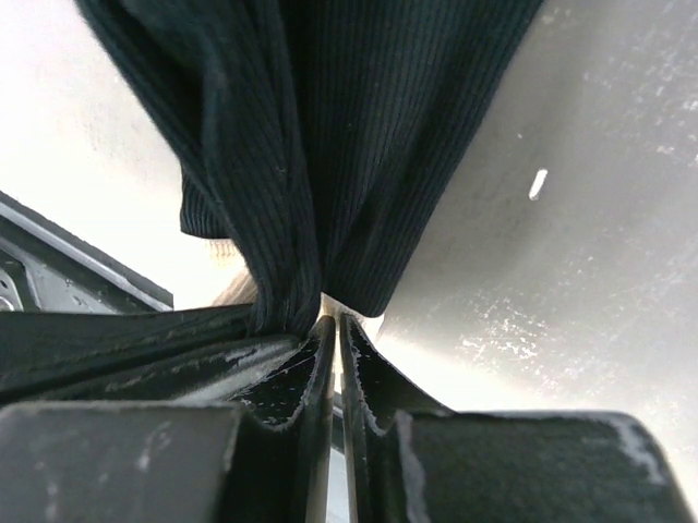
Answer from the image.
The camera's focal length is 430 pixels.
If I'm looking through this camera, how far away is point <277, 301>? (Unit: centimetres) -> Somewhere near 10.4cm.
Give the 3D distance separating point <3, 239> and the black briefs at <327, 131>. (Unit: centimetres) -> Close to 23.5cm.
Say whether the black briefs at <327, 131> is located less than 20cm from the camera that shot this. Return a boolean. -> true
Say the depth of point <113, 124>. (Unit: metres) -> Maybe 0.155m.
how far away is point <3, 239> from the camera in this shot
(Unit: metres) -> The camera is 0.243m from point <3, 239>.
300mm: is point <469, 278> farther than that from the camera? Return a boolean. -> false
